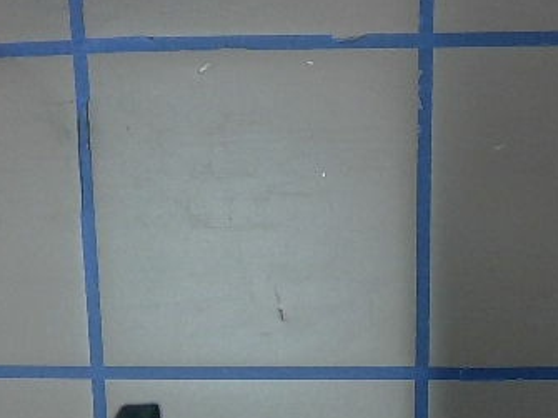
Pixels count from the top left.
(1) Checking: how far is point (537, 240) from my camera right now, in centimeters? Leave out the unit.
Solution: 54
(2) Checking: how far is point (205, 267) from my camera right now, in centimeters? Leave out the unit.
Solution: 57
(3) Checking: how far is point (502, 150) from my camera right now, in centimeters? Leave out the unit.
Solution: 53
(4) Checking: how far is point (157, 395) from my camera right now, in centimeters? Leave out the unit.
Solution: 59
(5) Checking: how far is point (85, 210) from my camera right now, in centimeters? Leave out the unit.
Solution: 57
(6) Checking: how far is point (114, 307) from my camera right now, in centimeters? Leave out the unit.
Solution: 58
